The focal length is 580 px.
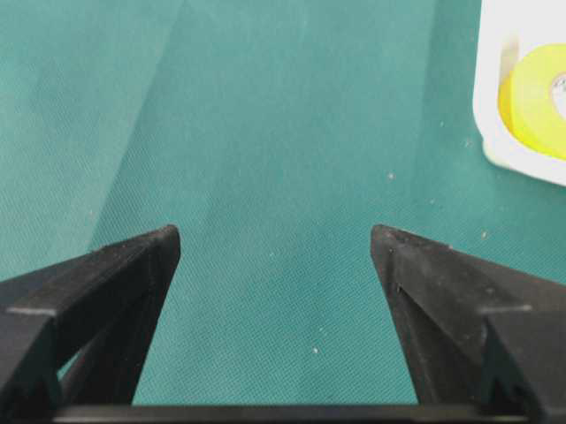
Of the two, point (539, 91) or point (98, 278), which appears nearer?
point (98, 278)

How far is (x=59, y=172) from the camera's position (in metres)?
0.258

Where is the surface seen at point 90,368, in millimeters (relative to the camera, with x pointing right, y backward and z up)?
(-37, -113, -29)

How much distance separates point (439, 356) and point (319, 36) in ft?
0.748

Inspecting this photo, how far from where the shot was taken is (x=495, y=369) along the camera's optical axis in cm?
8.0

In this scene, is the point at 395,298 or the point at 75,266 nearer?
the point at 75,266

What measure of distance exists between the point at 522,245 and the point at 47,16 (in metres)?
0.262

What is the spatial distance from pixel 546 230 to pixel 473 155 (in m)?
0.052

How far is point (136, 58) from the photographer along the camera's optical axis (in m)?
0.286

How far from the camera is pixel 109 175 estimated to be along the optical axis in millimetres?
261

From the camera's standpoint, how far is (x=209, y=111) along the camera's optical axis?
0.282 m

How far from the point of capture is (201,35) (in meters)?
0.297

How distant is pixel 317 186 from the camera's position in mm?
277

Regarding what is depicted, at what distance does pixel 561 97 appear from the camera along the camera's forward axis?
11.79 inches

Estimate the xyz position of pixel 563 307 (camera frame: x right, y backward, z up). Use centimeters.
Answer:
(4.3, -8.6, -1.3)

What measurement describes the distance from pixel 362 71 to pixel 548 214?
0.122 m

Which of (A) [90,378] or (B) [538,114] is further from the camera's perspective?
(B) [538,114]

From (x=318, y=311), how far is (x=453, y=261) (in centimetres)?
15.0

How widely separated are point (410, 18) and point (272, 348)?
0.203 meters

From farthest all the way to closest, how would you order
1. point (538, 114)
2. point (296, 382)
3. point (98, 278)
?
point (538, 114) → point (296, 382) → point (98, 278)

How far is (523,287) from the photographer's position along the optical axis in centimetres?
9.3

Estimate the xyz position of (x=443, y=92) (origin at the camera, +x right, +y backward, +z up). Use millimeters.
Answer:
(89, -310, 69)

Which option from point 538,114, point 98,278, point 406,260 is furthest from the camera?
point 538,114
